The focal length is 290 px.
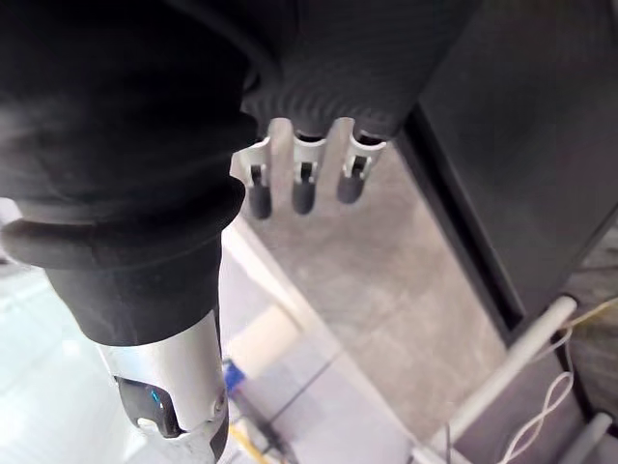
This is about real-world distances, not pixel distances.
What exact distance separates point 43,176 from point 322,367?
86.6cm

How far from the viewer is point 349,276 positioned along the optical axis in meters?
0.276

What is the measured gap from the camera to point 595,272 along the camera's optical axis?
823 mm

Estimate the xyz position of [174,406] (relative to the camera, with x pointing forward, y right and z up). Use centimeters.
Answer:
(7.2, -3.1, -4.1)

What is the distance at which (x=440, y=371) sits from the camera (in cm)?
32.3

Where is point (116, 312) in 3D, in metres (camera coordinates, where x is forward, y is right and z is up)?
(0.060, -0.039, -0.015)

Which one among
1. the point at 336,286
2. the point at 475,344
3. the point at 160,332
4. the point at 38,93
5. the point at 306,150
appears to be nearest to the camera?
the point at 38,93

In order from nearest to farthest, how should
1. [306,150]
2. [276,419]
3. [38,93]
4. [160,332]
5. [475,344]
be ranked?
[38,93] < [160,332] < [306,150] < [475,344] < [276,419]

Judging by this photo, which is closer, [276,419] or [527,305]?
[527,305]

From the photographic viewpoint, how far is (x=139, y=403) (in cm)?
6.7

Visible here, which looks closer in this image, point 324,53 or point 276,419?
point 324,53

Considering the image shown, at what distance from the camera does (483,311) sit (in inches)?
13.14

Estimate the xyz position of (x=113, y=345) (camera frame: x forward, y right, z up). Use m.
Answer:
(0.064, -0.041, -0.023)

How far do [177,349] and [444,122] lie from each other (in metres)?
0.317

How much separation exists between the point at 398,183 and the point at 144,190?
0.266 meters

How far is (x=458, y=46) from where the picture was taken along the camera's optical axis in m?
0.289

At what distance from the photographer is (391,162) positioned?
278mm

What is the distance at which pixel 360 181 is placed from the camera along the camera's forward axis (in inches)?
6.47

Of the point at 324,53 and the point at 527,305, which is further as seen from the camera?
the point at 527,305

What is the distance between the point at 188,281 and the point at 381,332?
265 mm

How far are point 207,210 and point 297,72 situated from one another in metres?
0.042

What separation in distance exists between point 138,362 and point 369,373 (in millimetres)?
272

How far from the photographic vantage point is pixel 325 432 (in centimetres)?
84.1
